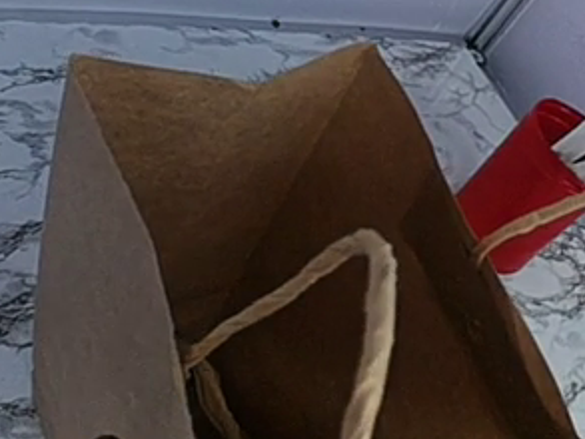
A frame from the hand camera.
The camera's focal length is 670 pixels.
Give the 3D distance separating the point at column 122, row 104 and the point at column 482, row 402. 16.0 cm
The point at column 522, row 354 or the point at column 332, row 40, farther from camera? the point at column 332, row 40
Quick one: depth of the point at column 482, row 402? 23.2 cm
